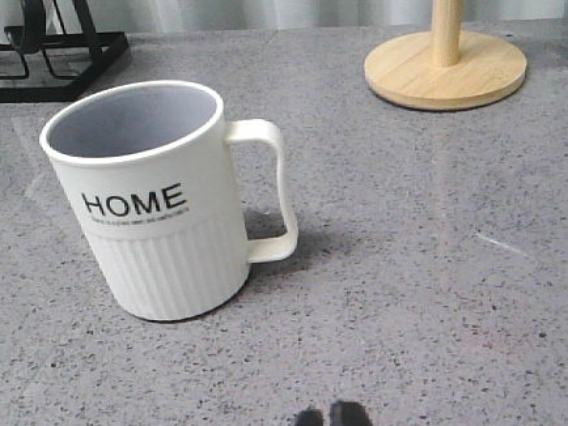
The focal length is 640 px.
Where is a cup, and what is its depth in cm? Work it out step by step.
Pixel: (190, 247)
Edges: (134, 84), (235, 293)
Size in pixels = sqrt((235 - 134)^2 + (293 - 84)^2) = 232 px
True size: about 11.7 cm
Distance from the camera = focal length * true size / size in pixels = 640 * 11.7 / 232 = 32.3 cm
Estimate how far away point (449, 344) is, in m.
0.30
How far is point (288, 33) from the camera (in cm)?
64.3
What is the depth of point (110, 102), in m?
0.33
